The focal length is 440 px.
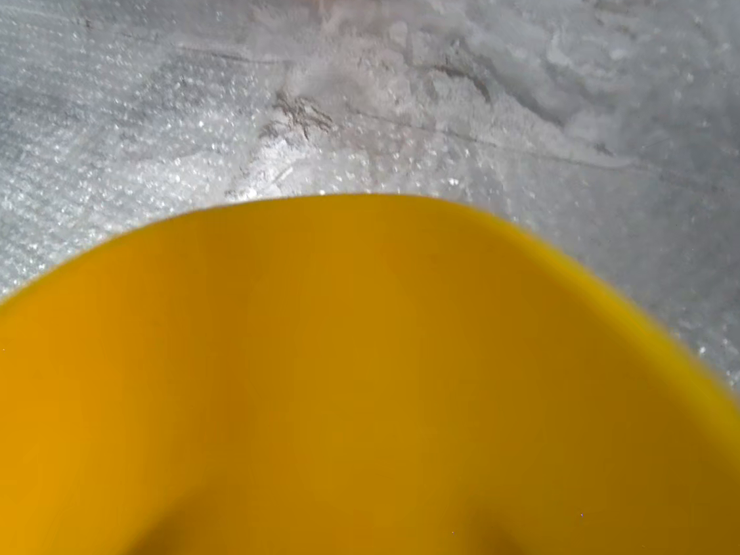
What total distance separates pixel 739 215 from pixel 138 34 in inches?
15.56

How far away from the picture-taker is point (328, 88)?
0.281 metres

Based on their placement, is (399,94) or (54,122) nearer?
(399,94)

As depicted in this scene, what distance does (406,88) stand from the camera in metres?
0.268

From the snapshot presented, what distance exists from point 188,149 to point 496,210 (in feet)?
0.681

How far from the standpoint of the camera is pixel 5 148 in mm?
345

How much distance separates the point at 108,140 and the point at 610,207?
0.335 meters

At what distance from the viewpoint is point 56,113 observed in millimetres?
337

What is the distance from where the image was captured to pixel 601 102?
0.240 m

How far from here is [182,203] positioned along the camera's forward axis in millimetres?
291

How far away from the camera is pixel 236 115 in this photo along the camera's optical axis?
0.293 metres

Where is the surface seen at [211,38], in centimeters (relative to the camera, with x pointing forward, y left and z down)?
(31.1, 11.5, -16.0)

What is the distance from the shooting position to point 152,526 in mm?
78

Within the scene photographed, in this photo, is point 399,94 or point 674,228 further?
point 399,94

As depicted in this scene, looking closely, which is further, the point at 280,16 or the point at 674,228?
the point at 280,16

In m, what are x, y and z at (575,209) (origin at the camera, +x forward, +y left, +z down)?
(0.233, -0.103, -0.032)

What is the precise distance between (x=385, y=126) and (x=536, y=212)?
0.097 m
